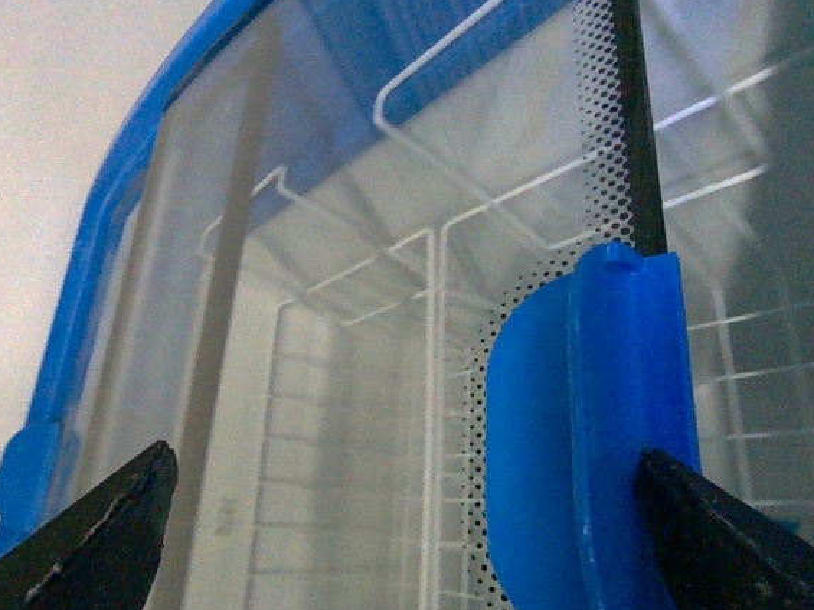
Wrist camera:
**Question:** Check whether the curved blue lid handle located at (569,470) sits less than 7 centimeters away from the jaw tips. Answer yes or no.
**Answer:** yes

